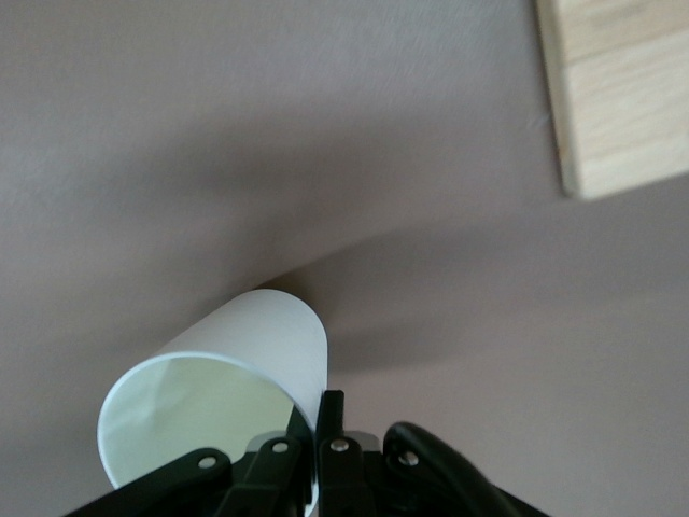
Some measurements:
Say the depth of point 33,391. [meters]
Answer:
approximately 0.226m
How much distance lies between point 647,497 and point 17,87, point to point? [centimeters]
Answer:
approximately 39.4cm
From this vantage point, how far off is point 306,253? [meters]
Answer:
approximately 0.197m
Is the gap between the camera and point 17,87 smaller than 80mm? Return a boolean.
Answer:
false
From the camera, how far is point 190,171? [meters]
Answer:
approximately 0.183m
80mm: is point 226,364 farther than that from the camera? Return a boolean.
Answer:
true
